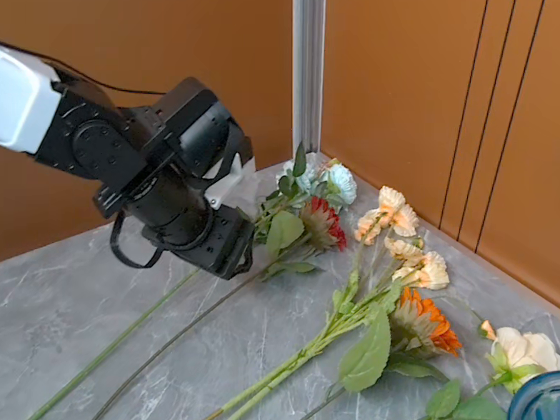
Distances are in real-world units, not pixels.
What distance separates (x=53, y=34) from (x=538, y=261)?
72.8cm

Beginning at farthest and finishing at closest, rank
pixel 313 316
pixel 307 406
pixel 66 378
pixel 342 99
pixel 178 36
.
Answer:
pixel 342 99 > pixel 178 36 > pixel 313 316 > pixel 66 378 > pixel 307 406

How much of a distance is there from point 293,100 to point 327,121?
7.7 cm

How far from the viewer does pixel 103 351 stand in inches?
22.49

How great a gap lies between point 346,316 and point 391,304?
0.232ft

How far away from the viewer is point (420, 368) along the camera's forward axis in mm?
513

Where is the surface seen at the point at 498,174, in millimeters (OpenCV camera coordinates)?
(313, -45, 669)

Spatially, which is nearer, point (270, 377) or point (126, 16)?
point (270, 377)

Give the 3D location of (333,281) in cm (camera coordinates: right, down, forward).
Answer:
(7.6, 9.4, 66.1)

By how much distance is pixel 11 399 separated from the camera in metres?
0.520

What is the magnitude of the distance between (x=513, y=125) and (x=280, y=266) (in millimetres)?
361

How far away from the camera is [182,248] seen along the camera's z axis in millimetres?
507

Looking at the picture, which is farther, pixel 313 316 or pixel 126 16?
pixel 126 16

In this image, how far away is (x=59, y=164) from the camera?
38.5cm

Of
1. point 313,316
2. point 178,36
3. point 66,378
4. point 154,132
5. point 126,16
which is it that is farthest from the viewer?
point 178,36

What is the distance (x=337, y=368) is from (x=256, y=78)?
21.06 inches

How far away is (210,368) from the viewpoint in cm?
54.7

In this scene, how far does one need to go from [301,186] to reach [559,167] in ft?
1.191

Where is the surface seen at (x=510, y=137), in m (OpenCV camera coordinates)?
(0.313, -0.090, 0.636)

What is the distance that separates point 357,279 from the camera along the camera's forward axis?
61.0cm

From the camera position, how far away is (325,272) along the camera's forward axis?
67.6 centimetres

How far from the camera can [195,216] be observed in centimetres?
48.6

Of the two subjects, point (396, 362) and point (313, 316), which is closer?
point (396, 362)
